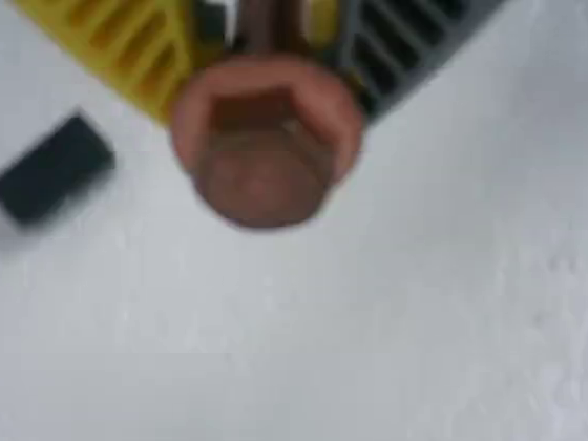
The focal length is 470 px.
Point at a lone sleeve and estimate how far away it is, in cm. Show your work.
Location: (51, 169)
Opposite edges: (4, 212), (101, 137)
Apparent size = √((101 − 4)² + (212 − 137)²) = 123 px
Actual size ≈ 6.5 cm
Distance from the camera = focal length × actual size / apparent size = 470 × 6.5 / 123 = 24.8 cm
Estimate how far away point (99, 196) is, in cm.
28.0
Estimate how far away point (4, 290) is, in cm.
26.8
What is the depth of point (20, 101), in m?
0.28
